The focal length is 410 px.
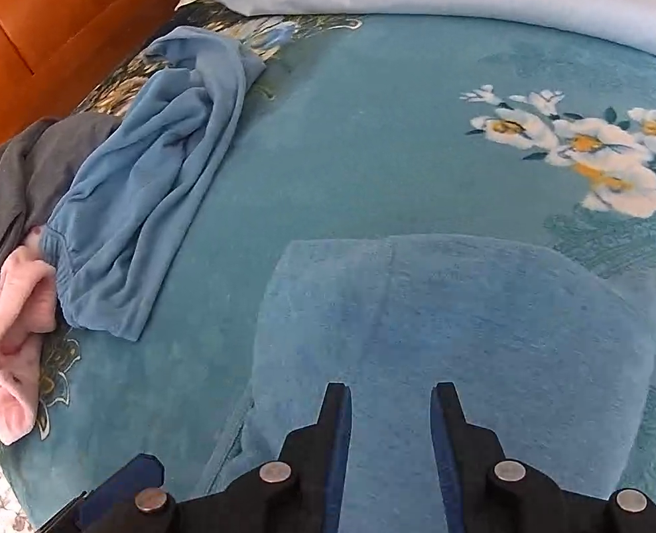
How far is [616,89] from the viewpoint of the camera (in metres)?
0.28

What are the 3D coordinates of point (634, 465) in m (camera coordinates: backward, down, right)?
(-0.139, 0.097, 0.147)

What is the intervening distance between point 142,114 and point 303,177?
162 millimetres

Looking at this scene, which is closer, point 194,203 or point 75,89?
point 194,203

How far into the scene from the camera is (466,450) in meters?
0.08

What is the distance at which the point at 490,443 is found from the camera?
3.24 inches

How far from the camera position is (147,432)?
245 millimetres

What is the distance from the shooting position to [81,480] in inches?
9.49

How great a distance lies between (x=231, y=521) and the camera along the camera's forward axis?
0.206 ft

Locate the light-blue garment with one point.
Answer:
[455, 312]

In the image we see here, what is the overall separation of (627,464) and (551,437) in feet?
0.22

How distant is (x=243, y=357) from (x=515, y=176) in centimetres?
22.4

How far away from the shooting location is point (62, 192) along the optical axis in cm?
34.9

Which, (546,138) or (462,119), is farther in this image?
(462,119)

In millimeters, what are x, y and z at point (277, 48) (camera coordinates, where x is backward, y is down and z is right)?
(-479, -285, -74)

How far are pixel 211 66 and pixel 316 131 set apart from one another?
0.15m

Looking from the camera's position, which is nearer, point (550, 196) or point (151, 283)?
point (550, 196)

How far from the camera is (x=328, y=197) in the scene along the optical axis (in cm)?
30.4
